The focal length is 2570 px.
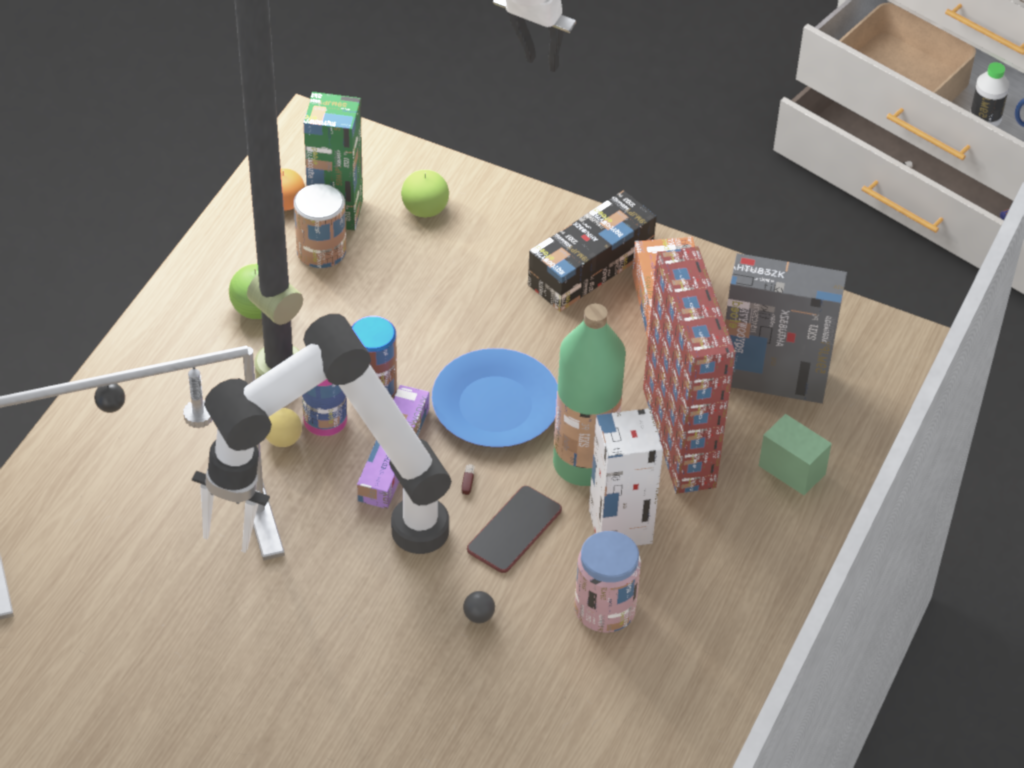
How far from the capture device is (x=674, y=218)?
15.731 ft

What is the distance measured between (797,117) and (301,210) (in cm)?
137.5

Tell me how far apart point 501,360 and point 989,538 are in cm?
108.5

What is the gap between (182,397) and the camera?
3638 millimetres

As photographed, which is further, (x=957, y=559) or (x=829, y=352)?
(x=957, y=559)

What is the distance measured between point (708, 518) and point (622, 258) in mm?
473

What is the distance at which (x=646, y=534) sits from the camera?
11.395ft

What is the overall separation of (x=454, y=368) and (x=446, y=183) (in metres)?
0.342

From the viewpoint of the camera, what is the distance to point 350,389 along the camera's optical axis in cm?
316.2

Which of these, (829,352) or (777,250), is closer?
(829,352)

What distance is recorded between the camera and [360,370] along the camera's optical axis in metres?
3.121

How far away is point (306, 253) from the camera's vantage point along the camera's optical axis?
3785mm

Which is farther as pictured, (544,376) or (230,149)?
(230,149)

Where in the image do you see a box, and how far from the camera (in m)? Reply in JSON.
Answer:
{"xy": [335, 149], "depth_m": 3.734}

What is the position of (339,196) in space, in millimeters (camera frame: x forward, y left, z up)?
(3751, 252, 274)

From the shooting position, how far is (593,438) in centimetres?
347.5

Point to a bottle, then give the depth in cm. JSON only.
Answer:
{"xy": [586, 392], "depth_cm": 340.2}

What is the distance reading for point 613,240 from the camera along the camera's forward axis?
375.6 centimetres

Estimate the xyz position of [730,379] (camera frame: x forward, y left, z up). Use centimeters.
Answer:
(338.0, -28.8, 0.6)
